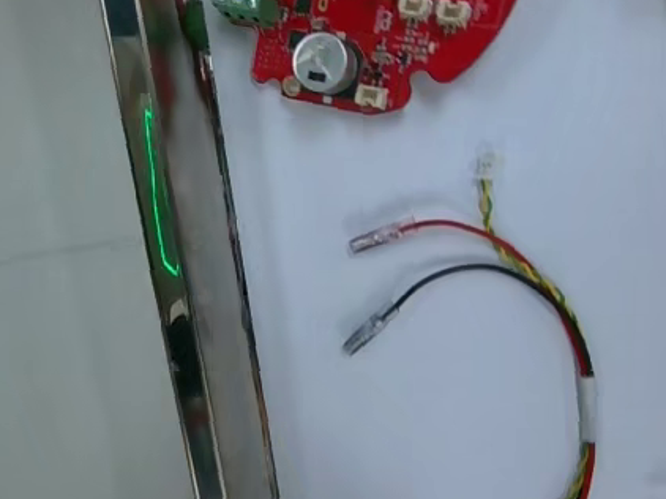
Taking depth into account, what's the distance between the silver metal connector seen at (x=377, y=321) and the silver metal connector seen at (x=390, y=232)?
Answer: approximately 1.2 in
